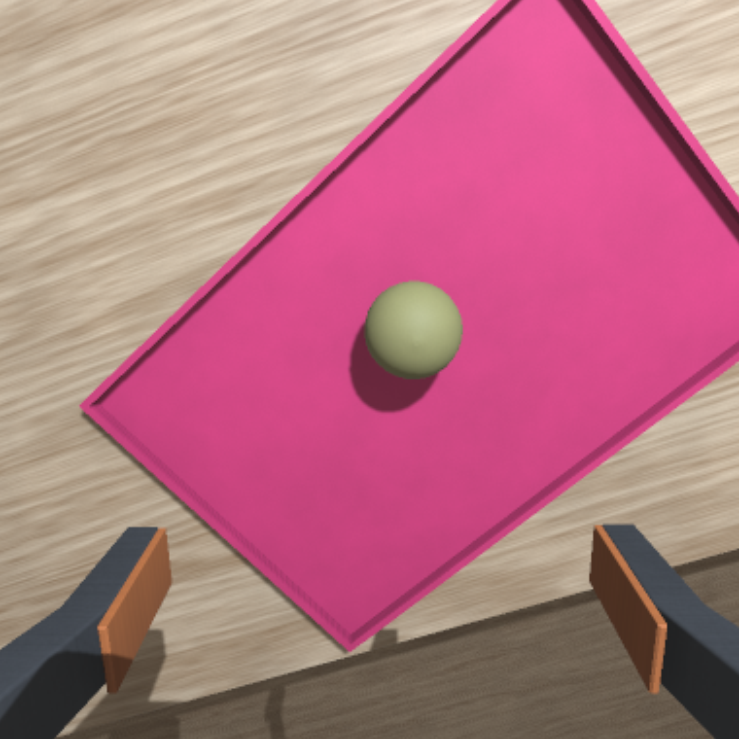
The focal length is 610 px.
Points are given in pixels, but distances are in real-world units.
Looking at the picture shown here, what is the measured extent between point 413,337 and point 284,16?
145mm

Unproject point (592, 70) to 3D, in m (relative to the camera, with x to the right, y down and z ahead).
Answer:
(0.094, -0.126, 0.256)

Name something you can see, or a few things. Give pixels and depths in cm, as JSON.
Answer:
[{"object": "ball", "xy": [413, 329], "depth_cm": 24.7}, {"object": "tray", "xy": [539, 273], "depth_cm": 28.2}]

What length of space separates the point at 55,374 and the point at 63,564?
0.11 meters

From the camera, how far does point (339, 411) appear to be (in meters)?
0.30

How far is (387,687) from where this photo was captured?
45.49 inches

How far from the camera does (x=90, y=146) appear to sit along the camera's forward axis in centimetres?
26.8

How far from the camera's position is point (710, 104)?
0.26 m

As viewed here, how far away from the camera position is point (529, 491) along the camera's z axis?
1.039 ft

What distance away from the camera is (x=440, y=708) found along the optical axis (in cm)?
117.0

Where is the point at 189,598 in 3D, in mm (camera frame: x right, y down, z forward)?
(-99, 125, 341)

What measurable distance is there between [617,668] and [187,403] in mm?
1125

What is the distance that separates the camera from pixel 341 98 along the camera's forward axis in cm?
26.2

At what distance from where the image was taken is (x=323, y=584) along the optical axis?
33.4cm
